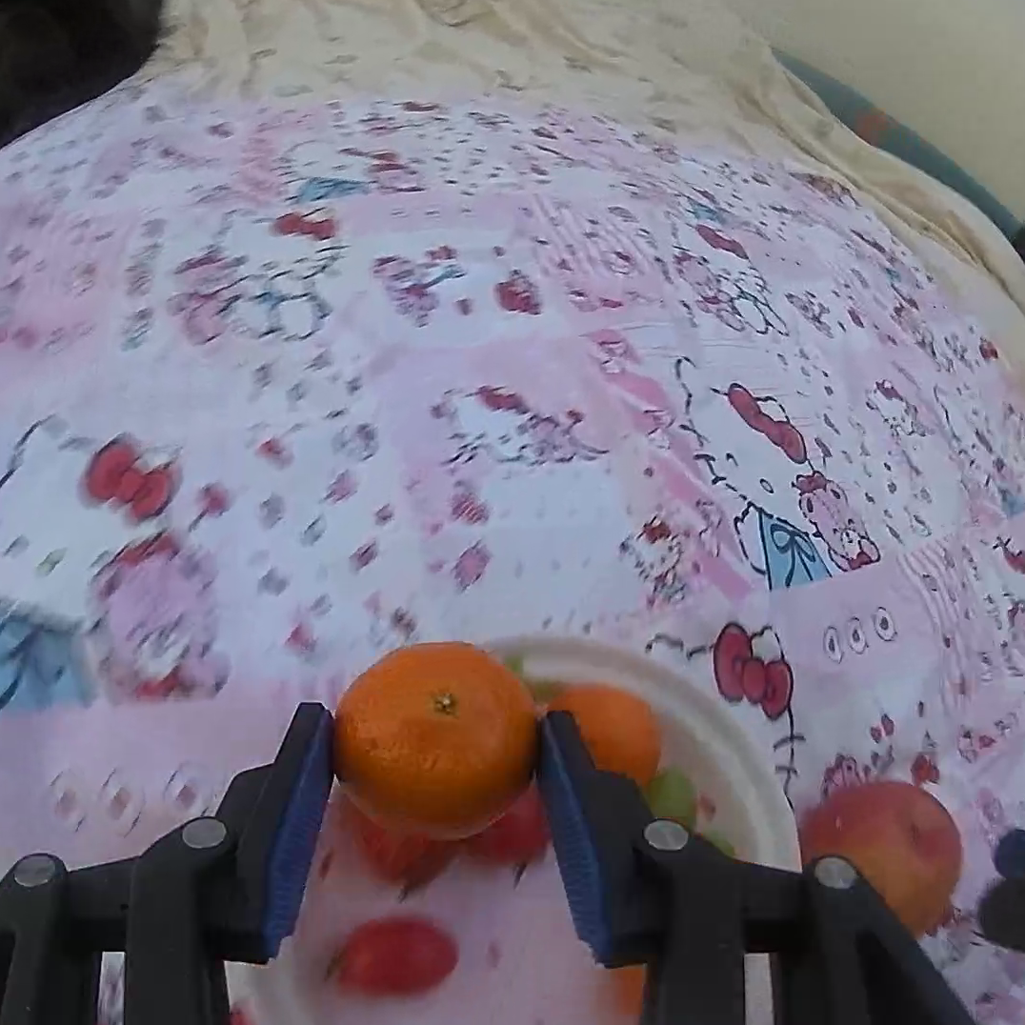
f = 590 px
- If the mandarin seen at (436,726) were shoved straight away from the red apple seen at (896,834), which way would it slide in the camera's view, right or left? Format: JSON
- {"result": "left"}
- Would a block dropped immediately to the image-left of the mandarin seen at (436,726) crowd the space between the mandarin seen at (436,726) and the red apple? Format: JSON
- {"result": "no"}
